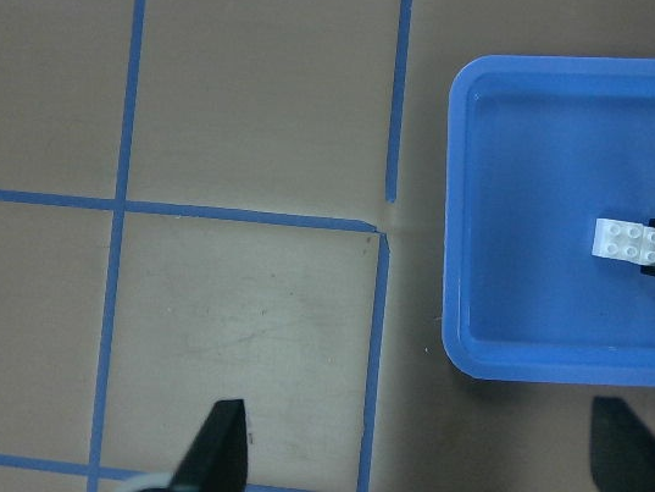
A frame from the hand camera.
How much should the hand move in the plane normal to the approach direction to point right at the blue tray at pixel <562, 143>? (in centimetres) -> 14.7 right / 7.0 up
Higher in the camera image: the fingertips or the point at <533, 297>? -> The point at <533, 297>.
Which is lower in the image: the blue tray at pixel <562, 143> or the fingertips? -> The fingertips.
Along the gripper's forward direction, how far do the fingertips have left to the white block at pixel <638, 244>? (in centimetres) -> 31.0
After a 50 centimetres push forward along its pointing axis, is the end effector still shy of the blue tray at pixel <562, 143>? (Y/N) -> N.
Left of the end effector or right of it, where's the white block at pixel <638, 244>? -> right
